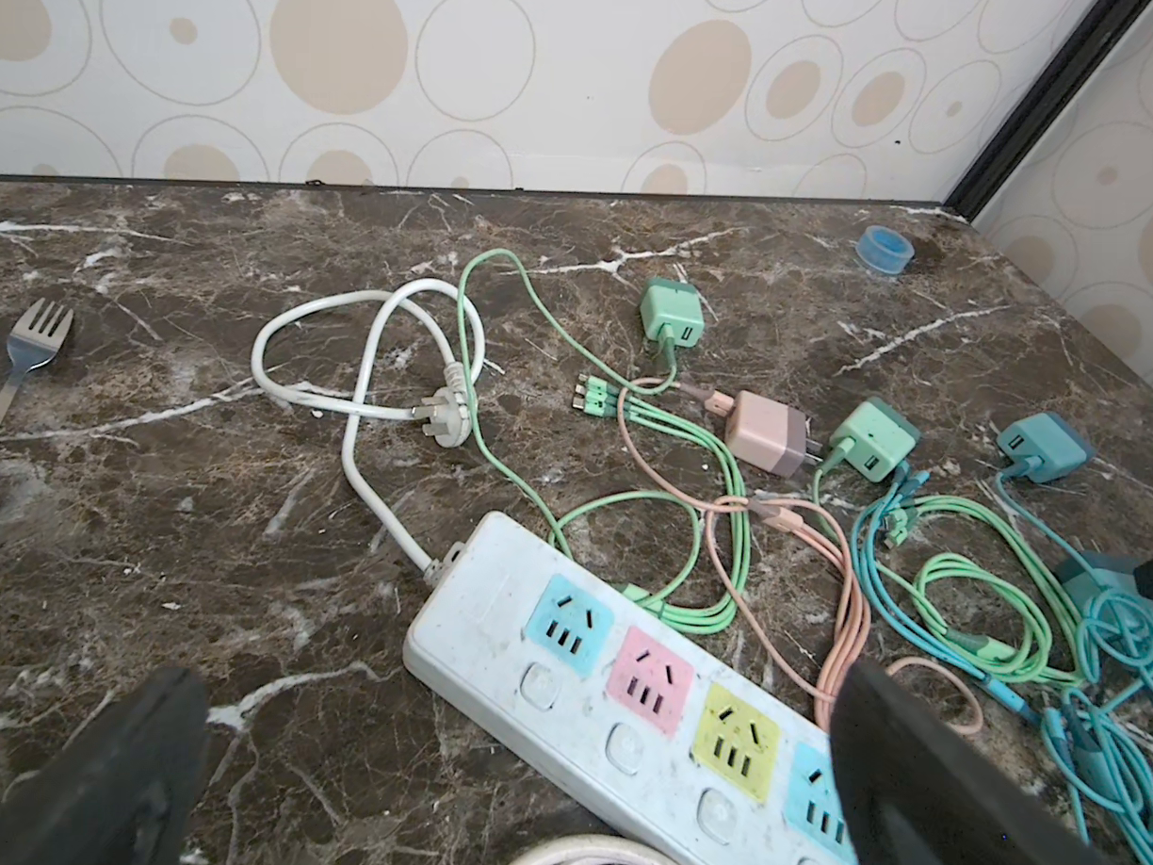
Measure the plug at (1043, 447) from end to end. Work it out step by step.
Real span: about 5.0 cm
Opposite edges: (1012, 460), (1077, 433)
Span in pixels = sqrt((1077 - 1012)^2 + (460 - 433)^2) = 70 px
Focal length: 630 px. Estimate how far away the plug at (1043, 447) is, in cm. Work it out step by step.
Depth = focal length * real span / span in pixels = 630 * 5.0 / 70 = 45.0 cm
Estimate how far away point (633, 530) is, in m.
0.37
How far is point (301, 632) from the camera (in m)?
0.30
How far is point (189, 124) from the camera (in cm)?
50.4
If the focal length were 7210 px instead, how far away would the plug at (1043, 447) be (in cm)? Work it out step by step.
Depth = focal length * real span / span in pixels = 7210 * 5.0 / 70 = 515.0 cm
